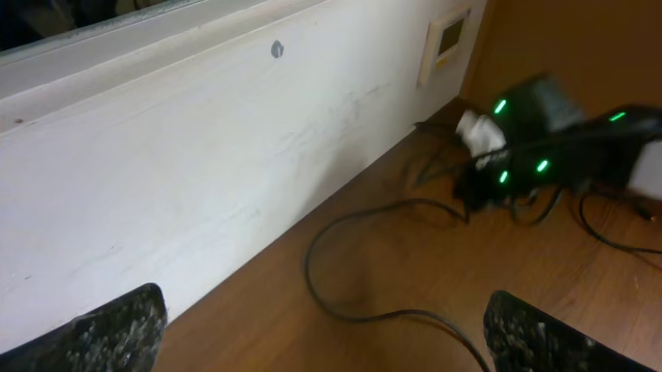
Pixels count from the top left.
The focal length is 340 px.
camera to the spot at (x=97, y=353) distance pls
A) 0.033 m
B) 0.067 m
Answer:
B
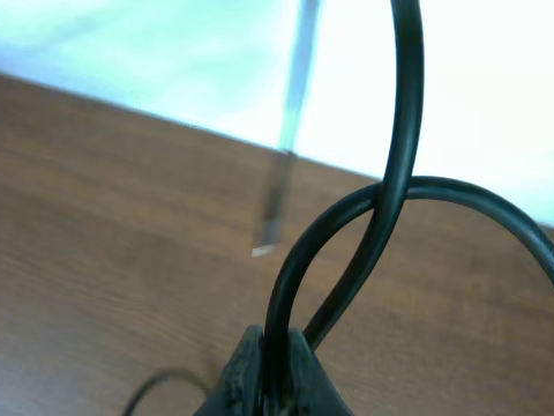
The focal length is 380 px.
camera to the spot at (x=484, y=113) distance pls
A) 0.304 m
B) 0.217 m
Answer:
A
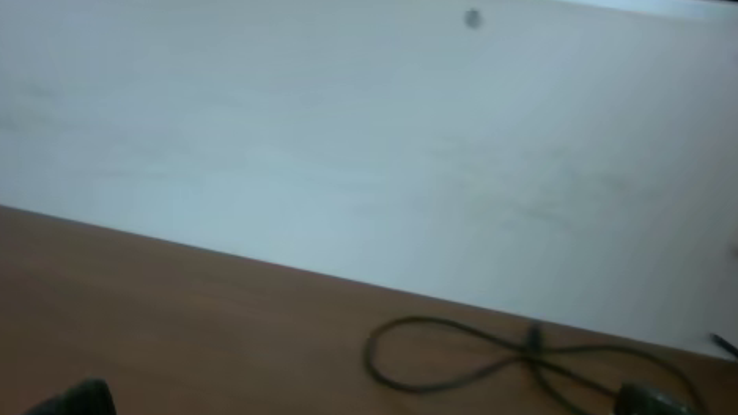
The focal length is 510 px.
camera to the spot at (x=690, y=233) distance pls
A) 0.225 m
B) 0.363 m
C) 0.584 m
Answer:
C
